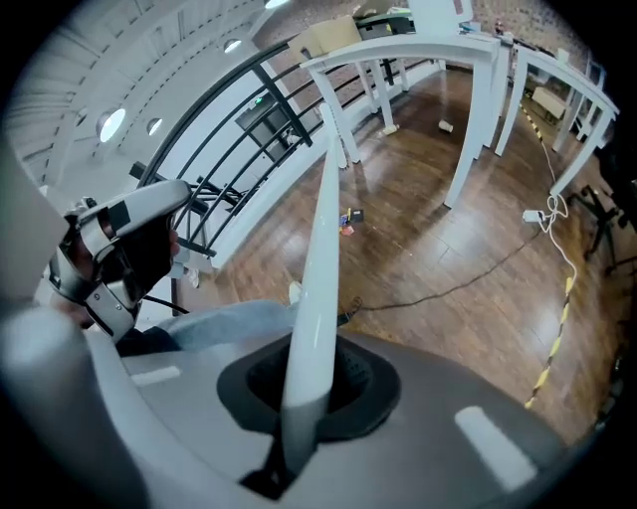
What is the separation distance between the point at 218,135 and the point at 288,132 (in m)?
2.926

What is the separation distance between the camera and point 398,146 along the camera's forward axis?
36.72 inches

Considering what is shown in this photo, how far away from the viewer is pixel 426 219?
0.704 meters

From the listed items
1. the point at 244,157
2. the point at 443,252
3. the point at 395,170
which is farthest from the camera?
the point at 244,157

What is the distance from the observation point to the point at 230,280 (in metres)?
1.274

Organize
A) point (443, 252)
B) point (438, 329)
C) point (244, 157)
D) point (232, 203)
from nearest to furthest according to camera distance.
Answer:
point (438, 329) → point (443, 252) → point (232, 203) → point (244, 157)

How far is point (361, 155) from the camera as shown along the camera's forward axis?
3.492ft

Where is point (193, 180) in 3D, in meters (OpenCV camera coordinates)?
(-3.969, -2.304, 3.841)

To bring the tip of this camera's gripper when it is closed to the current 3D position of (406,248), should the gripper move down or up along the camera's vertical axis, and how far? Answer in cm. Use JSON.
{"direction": "up", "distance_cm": 6.8}

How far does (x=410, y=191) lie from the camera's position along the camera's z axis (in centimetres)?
79.2

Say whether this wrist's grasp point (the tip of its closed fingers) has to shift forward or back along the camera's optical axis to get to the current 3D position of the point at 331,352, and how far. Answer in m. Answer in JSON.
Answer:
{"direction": "back", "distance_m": 0.029}

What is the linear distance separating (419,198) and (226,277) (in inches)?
65.94

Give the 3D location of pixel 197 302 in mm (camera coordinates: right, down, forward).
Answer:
(-1399, 618, 1467)

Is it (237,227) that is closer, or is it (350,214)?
(350,214)

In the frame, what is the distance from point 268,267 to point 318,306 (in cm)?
107.4

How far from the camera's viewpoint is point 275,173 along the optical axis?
132.6 centimetres

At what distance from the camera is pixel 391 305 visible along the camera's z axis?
66.0cm

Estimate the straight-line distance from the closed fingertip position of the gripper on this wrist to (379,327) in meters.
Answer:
0.706

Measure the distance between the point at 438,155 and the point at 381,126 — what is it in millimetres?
631

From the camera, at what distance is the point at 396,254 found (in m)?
0.726

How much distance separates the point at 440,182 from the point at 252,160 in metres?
1.350

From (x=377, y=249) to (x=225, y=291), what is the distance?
1332 mm

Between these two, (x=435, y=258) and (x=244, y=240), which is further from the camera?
(x=244, y=240)

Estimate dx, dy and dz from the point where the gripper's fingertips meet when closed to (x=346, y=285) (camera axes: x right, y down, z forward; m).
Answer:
(0.179, 0.137, 0.689)

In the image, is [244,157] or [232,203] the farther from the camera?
[244,157]

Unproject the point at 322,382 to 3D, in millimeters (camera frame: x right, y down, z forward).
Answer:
(4, 72, 66)

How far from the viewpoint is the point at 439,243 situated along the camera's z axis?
639mm
